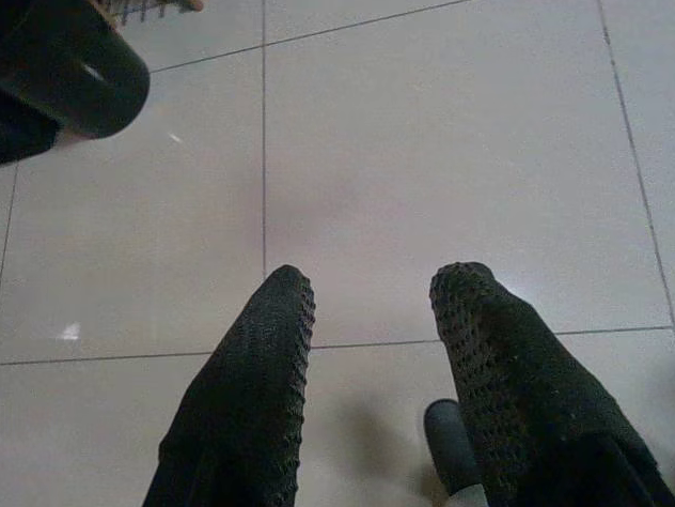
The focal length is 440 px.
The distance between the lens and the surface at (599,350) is 0.57 m.
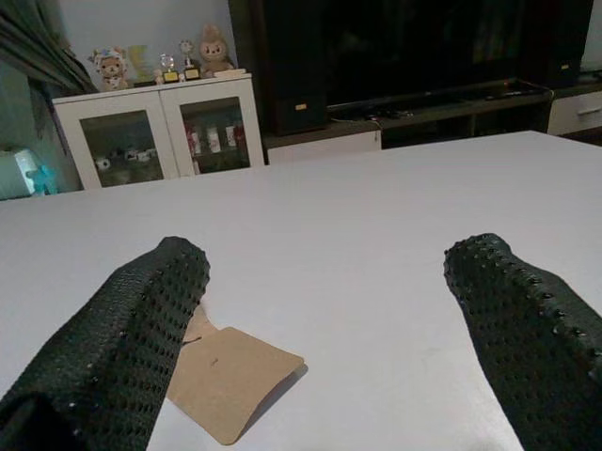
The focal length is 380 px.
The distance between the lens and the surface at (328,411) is 0.20 m.
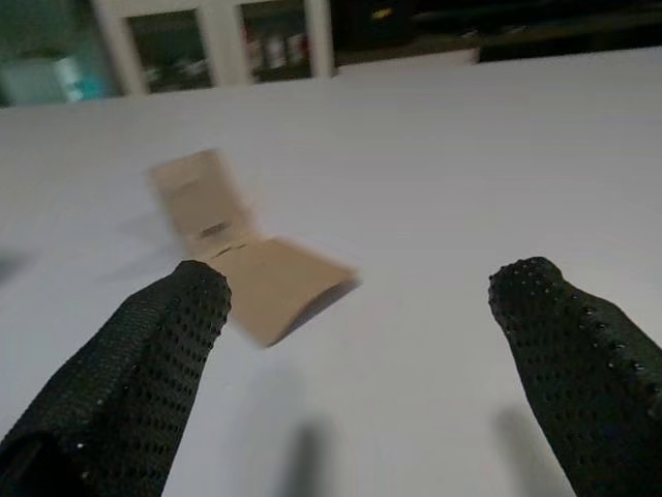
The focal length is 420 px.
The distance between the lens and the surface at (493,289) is 0.10 m.
